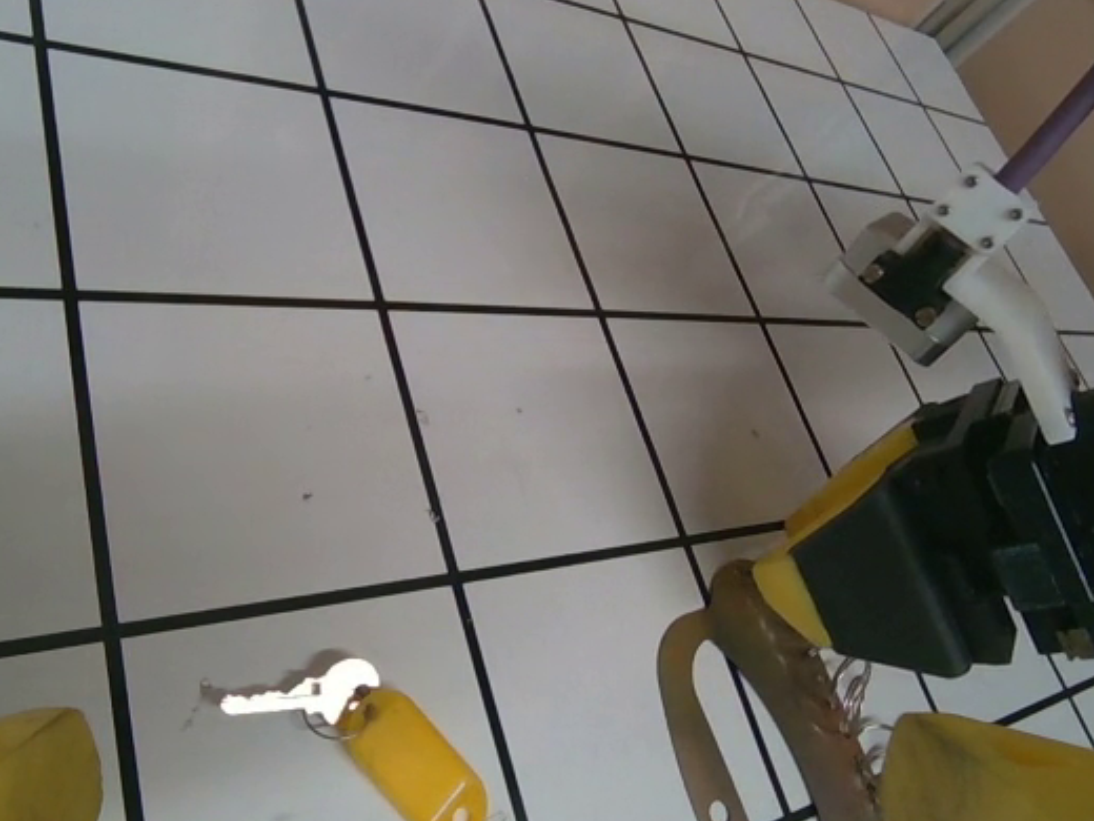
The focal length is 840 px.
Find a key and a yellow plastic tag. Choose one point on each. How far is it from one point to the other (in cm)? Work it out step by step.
Key: pixel (325, 695), depth ~ 22.3 cm
Yellow plastic tag: pixel (394, 744), depth ~ 22.1 cm
Difference in the image plane ~ 2.3 cm
Depth difference = 22.3 - 22.1 = 0.2 cm
Straight-line distance = sqrt(difference in the image plane**2 + depth difference**2) = sqrt(2.3**2 + 0.2**2) = 2.3 cm
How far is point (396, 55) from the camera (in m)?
0.357
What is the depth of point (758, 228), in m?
0.434
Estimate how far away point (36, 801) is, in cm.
8.2
